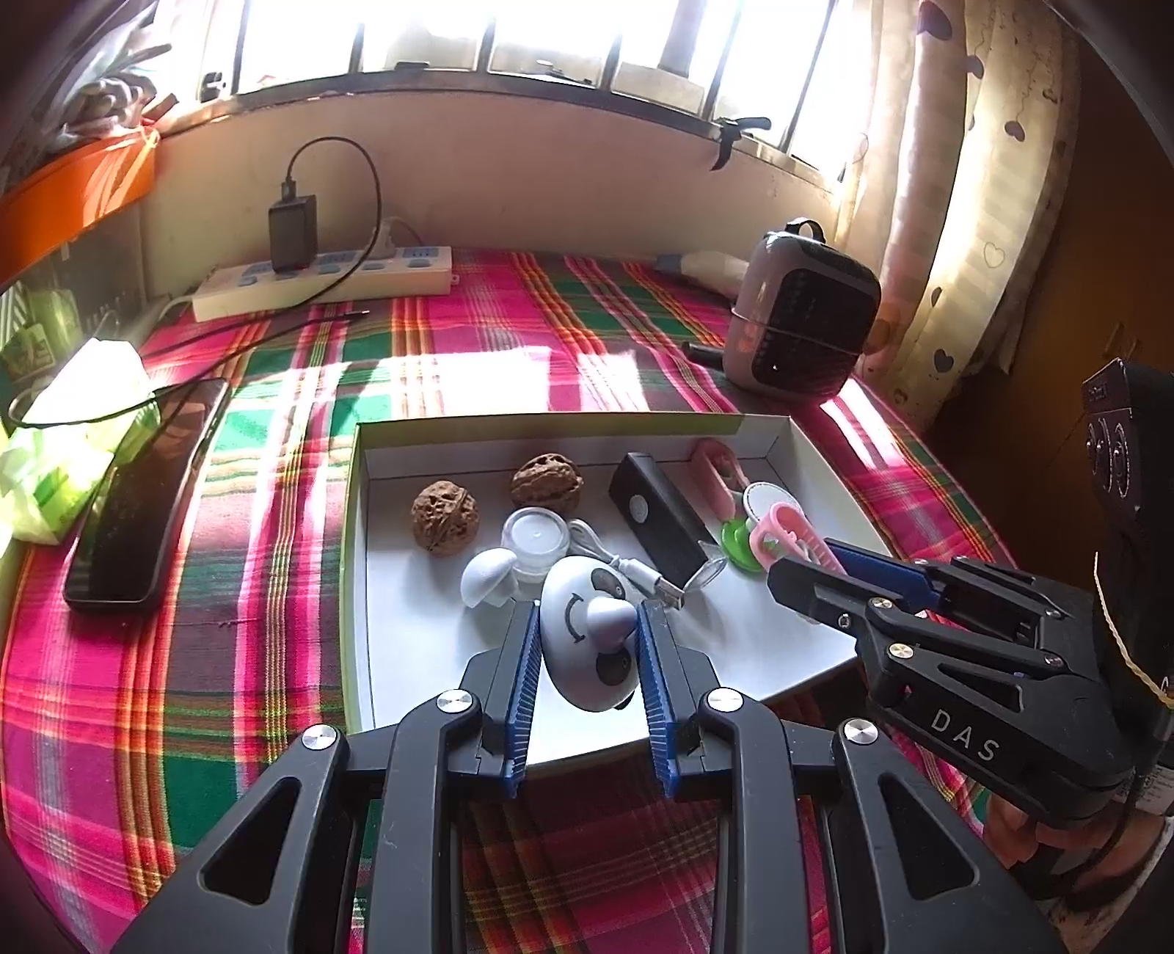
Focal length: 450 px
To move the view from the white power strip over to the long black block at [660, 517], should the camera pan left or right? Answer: right
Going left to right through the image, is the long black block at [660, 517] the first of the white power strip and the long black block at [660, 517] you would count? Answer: no
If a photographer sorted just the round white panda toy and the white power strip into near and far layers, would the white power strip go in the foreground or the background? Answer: the background
